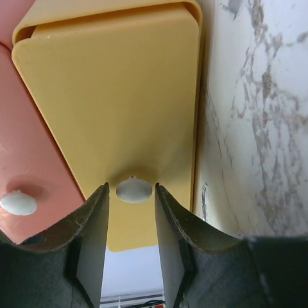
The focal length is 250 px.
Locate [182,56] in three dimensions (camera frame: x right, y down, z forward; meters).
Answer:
(0.011, -0.037, 0.096)

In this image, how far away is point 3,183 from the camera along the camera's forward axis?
0.451 feet

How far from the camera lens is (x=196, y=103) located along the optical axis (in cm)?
12.1

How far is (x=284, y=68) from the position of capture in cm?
5.6

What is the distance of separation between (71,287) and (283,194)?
0.189 feet

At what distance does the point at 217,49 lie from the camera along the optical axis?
9.3cm

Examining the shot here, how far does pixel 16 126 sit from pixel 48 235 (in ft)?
0.203

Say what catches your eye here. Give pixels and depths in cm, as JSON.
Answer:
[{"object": "yellow drawer", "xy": [117, 103], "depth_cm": 10.7}]

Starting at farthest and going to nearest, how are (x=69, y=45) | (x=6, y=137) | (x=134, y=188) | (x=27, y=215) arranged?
(x=27, y=215), (x=134, y=188), (x=6, y=137), (x=69, y=45)

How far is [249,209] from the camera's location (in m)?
0.088

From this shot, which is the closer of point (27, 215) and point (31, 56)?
point (31, 56)

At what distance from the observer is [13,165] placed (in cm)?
12.9

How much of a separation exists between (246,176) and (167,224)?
3.3 cm

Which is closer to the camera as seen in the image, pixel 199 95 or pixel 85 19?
pixel 85 19

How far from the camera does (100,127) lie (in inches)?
4.58

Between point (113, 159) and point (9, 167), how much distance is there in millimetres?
57

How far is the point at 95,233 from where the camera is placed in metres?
0.093

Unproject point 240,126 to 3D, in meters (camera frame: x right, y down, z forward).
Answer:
(0.028, -0.009, 0.085)
